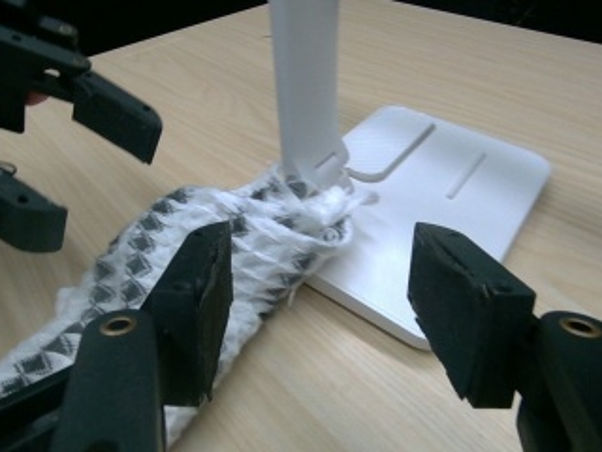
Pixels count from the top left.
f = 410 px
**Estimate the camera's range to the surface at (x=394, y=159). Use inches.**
9.9 inches

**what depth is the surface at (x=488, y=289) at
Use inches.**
2.8 inches

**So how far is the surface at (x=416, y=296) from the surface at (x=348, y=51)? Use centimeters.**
40.3 centimeters

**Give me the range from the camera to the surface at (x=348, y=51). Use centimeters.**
44.3 centimeters

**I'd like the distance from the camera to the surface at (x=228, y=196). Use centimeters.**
18.4 centimeters

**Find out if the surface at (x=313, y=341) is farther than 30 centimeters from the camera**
Nope

